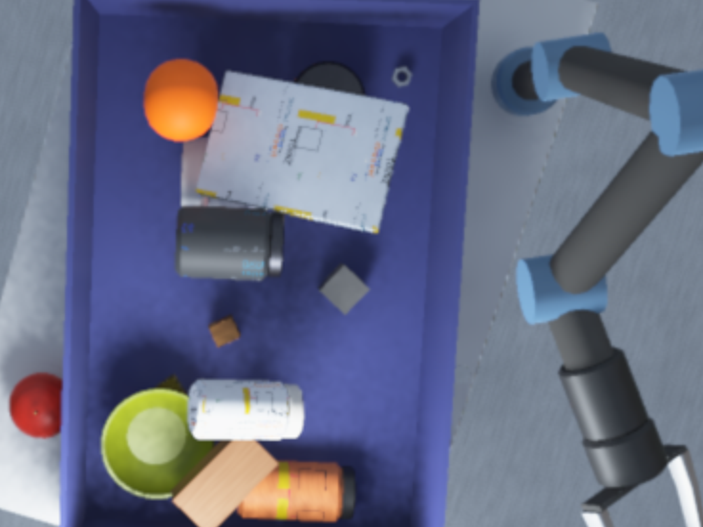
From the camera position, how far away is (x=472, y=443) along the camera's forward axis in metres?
2.007

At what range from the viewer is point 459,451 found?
200.5cm

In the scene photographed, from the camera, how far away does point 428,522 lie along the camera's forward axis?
49.79 inches

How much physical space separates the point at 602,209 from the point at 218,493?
0.524 metres

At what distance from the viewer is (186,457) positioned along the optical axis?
1.319m

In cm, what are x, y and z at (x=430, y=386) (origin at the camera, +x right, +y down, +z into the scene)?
(8.7, 13.6, 129.7)

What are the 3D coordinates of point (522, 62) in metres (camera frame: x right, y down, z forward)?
(0.186, -0.221, 1.325)

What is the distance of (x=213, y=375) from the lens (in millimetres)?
1346

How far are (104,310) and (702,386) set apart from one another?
1.137 meters

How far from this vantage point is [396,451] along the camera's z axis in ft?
4.508

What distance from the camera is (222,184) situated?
1.209 metres

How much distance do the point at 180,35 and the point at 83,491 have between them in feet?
1.760

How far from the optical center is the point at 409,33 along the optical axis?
1342mm

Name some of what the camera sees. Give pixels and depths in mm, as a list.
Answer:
- jar (302, 493): 1299 mm
- block (342, 289): 1314 mm

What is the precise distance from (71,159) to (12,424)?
14.35 inches
